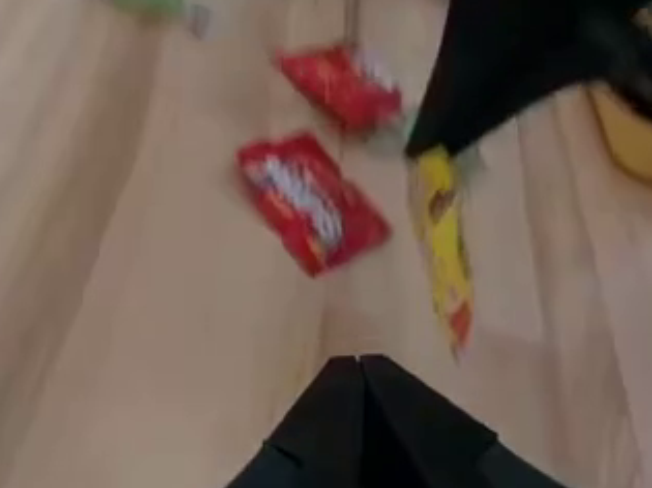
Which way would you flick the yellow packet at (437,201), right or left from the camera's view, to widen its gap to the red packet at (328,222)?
right
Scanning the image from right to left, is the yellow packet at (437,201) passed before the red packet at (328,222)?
yes
